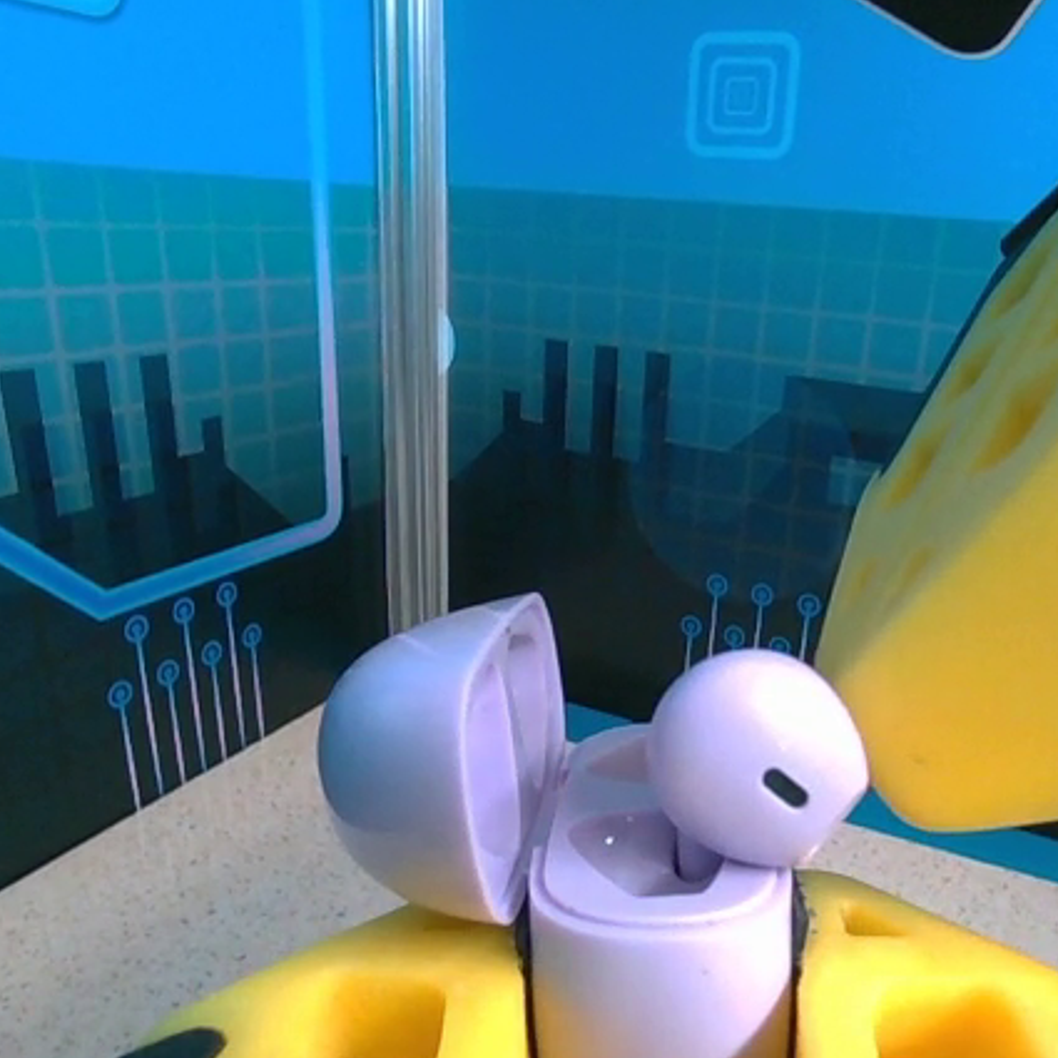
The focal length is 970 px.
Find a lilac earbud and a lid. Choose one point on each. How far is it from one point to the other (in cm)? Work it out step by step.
Lilac earbud: pixel (755, 745), depth: about 7.0 cm
Lid: pixel (444, 720), depth: about 6.9 cm
Offset across the image: about 2.2 cm
Depth offset = 7.0 - 6.9 = 0.1 cm
Distance = sqrt(offset across the image^2 + depth offset^2) = sqrt(2.2^2 + 0.1^2) = 2.2 cm
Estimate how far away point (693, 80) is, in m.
0.65
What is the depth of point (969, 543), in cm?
6.9
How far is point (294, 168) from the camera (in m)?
0.66
